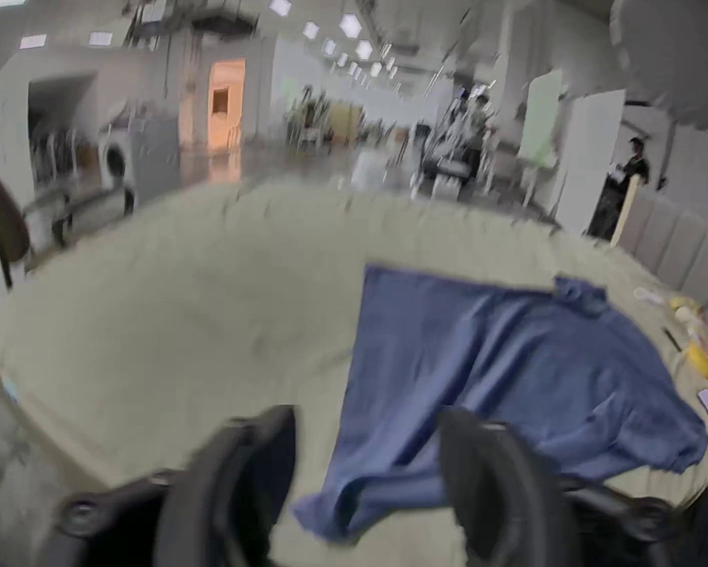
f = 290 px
Input: Let me know the depth of point x=214, y=173.
1: 12 feet
2: 23 feet
Output: 1
Input: Is it more than 6 feet from the camera to point x=576, y=171?
1: No
2: Yes
Output: 2
Input: What depth would a depth sensor at the camera report for point x=514, y=55?
1: 44 feet
2: 19 feet
3: 13 feet
4: 29 feet
Output: 3
Input: depth check: point x=329, y=317 vs point x=508, y=414, which is farther
1: point x=329, y=317
2: point x=508, y=414
Output: 1
Input: Compute the norm of the vector from point x=576, y=171 to point x=508, y=414.
1: 12 feet
2: 25 feet
Output: 1
